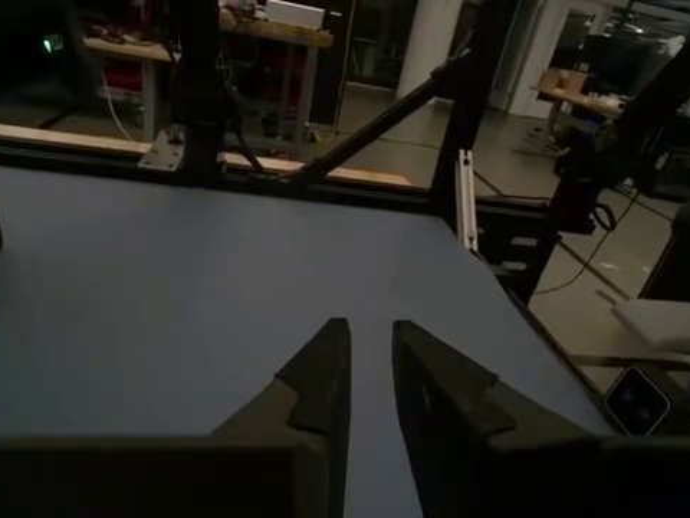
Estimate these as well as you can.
the point at x=226, y=289 or the point at x=374, y=249 farther away = the point at x=374, y=249
sensor-to-point at x=43, y=422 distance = 272 mm
3D dist the point at x=235, y=331 to the point at x=43, y=422 = 147 mm
deeper of the point at x=163, y=279 and the point at x=465, y=400 = the point at x=163, y=279
Distance (the point at x=465, y=400, the point at x=163, y=279) = 403 mm
camera-to-point at x=235, y=331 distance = 382 mm
